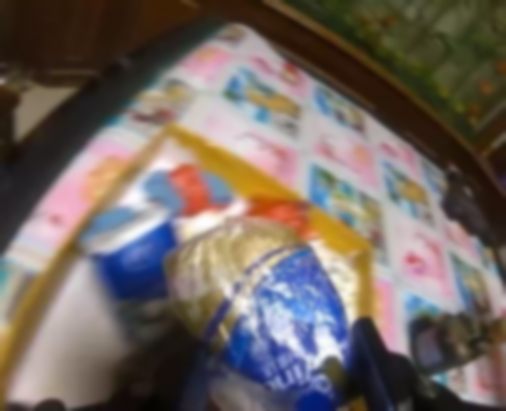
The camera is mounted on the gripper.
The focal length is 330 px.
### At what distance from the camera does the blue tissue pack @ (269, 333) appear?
9 cm

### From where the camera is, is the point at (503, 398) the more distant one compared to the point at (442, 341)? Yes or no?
yes

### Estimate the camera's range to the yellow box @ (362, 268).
30 cm

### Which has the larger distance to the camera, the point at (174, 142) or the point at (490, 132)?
the point at (490, 132)

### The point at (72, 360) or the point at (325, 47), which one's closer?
the point at (72, 360)

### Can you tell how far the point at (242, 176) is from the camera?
29 cm

